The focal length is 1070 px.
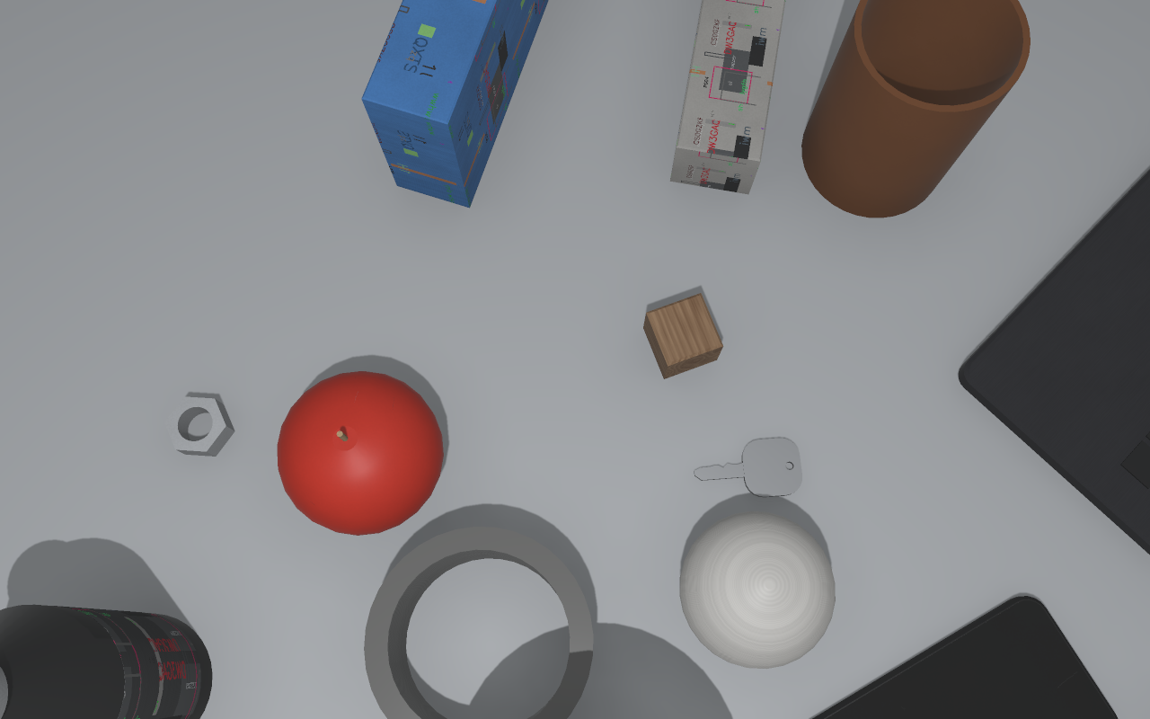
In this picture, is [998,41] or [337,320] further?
[337,320]

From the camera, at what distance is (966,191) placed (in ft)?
1.794

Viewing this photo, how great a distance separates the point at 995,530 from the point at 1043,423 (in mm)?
55

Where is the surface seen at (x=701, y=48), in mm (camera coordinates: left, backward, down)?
(-62, -524, -152)

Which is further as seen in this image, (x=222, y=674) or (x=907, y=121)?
(x=222, y=674)

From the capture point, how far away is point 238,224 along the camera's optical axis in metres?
0.546

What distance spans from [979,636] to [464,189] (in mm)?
318

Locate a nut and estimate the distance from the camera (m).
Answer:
(187, 415), 0.512 m

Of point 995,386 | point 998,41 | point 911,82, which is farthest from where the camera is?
point 911,82

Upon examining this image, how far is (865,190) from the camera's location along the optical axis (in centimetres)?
51.7

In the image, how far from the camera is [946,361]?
52.4 cm

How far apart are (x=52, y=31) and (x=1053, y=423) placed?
21.73 inches

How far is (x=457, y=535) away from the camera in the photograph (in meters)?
0.456

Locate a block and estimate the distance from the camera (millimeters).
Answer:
(682,335), 499 millimeters

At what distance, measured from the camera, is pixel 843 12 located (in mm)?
574

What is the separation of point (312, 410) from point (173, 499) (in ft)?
0.346

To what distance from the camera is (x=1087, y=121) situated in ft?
1.826

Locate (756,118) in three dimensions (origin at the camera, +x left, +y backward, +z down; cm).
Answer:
(-8.8, -51.4, -11.6)

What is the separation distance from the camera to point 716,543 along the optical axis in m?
0.449
